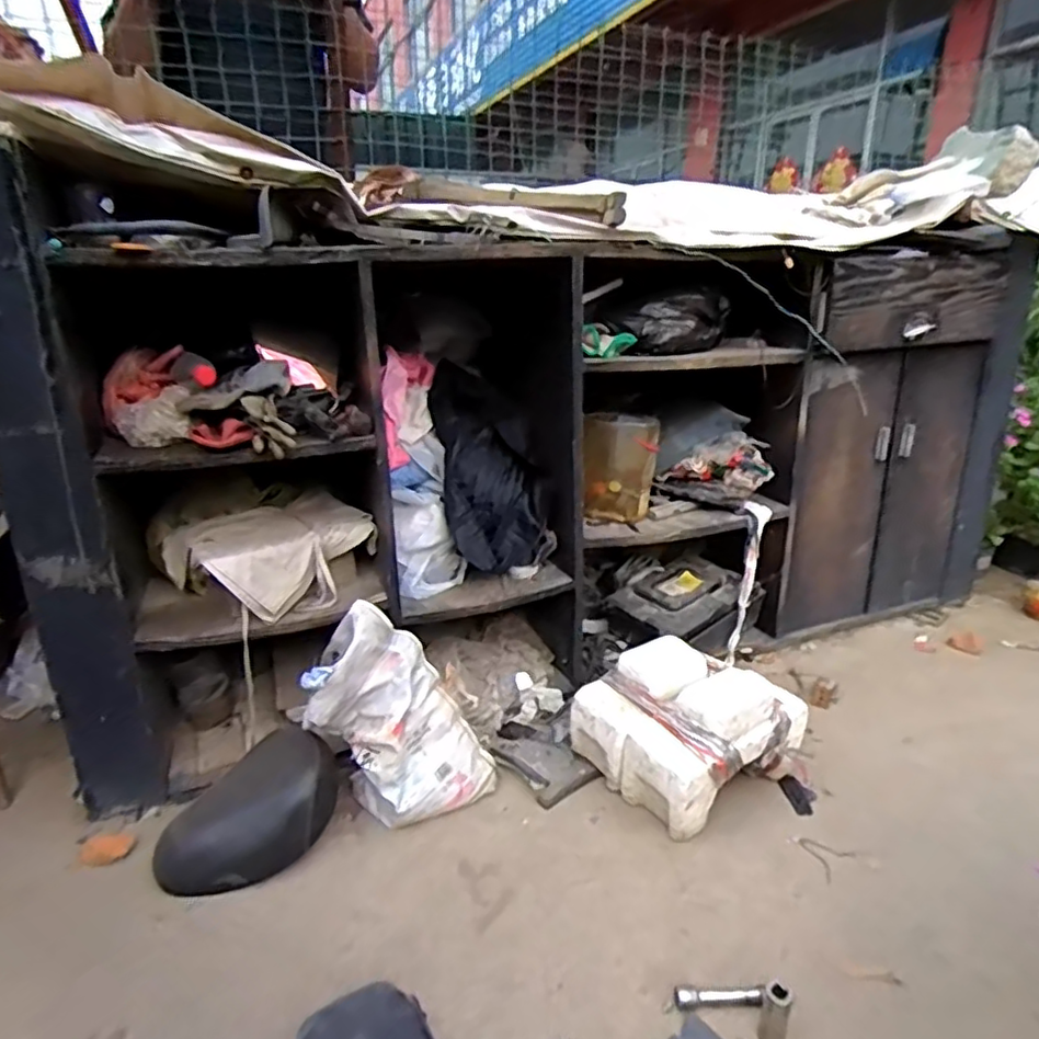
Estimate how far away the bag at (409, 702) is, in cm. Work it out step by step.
Edge pixels: (352, 605), (475, 802)
Real size: about 37.3 cm
Size in pixels = sqrt((475 - 352)^2 + (802 - 605)^2) = 232 px
Focal length: about 680 px
Depth = focal length * real size / size in pixels = 680 * 37.3 / 232 = 109.3 cm
